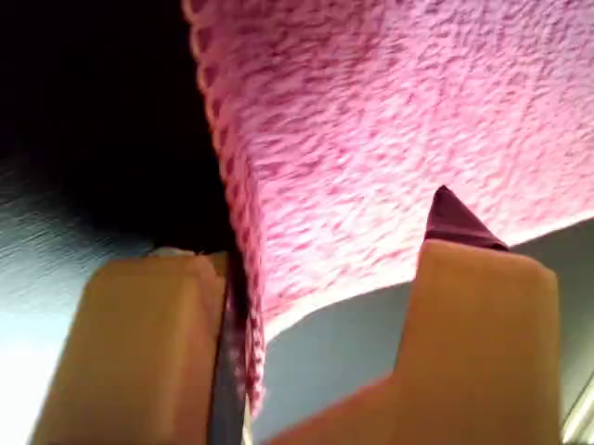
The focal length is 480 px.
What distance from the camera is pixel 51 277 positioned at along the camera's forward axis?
0.124 m

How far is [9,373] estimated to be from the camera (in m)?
0.133
